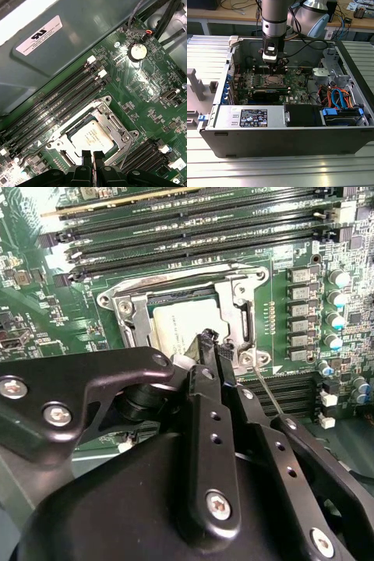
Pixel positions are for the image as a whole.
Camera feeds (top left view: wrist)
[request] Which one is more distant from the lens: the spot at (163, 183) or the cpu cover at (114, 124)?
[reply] The cpu cover at (114, 124).
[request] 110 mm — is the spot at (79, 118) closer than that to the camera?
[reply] No.
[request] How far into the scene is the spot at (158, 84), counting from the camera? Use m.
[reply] 0.208 m.
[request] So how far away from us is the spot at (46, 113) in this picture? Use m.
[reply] 0.198 m.
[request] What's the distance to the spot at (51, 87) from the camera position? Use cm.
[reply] 20.0 cm.
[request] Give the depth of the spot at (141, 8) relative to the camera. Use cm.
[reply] 21.4 cm.
